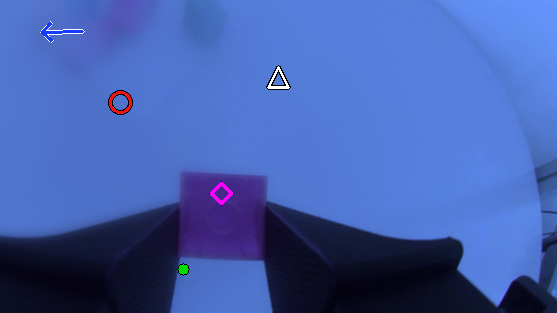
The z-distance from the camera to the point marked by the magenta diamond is 9.5 centimetres.
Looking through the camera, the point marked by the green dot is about 16.0 centimetres away.
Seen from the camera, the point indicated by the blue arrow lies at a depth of 16.5 centimetres.
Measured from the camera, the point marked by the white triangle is 23.1 centimetres away.
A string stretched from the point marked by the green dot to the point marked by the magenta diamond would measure 9.6 centimetres.
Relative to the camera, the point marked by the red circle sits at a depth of 17.6 centimetres.
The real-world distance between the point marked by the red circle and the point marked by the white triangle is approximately 13.1 centimetres.
